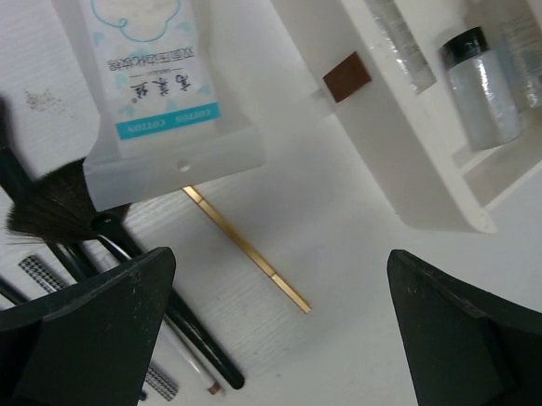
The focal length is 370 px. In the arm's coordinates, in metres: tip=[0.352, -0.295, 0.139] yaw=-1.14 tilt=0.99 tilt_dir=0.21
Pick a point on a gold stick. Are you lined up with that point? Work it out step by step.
Gold stick: at (233, 236)
Going straight down, the gripper lands at: (236, 249)
Gap right in the image: about -0.003 m
Gap up in the image: about 0.010 m
Image right, in the arm's axes = (cos(yaw), sin(yaw)) = (cos(-1.14), sin(-1.14)) = (0.418, -0.909)
Image up, in the arm's axes = (-sin(yaw), cos(yaw)) = (0.909, 0.418)
Move = gap right * image right + gap up * image up = -0.003 * (0.418, -0.909) + 0.010 * (0.909, 0.418) = (0.008, 0.007) m
New position = tip + move = (0.352, -0.295) + (0.008, 0.007) = (0.360, -0.288) m
Distance to move = sqrt(0.008^2 + 0.007^2) = 0.011 m
Lined up (within 0.02 m)? 0.011 < 0.02, so yes
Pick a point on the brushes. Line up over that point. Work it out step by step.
Brushes: at (55, 212)
Going straight down, the gripper lands at: (236, 249)
Gap right in the image: about -0.109 m
Gap up in the image: about 0.023 m
Image right, in the arm's axes = (cos(yaw), sin(yaw)) = (cos(-1.14), sin(-1.14)) = (0.418, -0.909)
Image up, in the arm's axes = (-sin(yaw), cos(yaw)) = (0.909, 0.418)
Move = gap right * image right + gap up * image up = -0.109 * (0.418, -0.909) + 0.023 * (0.909, 0.418) = (-0.025, 0.109) m
New position = tip + move = (0.352, -0.295) + (-0.025, 0.109) = (0.327, -0.186) m
Distance to move = sqrt((-0.025)^2 + 0.109^2) = 0.112 m
Already lined up (within 0.02 m)? 0.112 >= 0.02, so no
